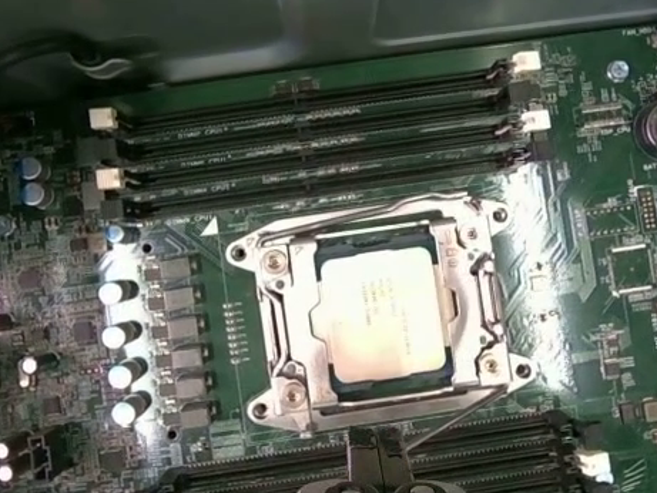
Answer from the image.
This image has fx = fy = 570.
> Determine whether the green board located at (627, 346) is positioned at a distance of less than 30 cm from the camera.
yes
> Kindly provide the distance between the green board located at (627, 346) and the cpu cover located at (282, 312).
12.5 cm
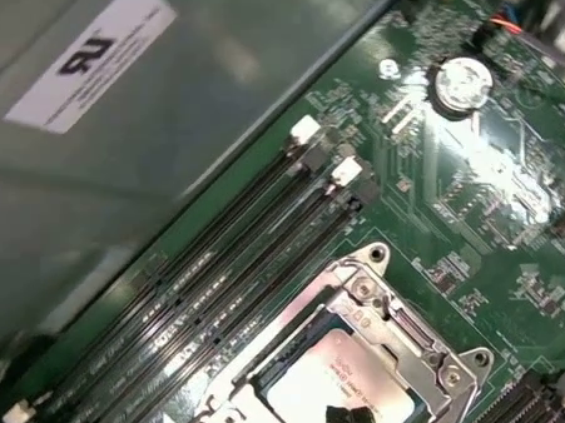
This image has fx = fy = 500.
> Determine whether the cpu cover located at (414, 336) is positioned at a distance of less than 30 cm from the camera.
yes
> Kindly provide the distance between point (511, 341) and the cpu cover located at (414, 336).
3.9 cm
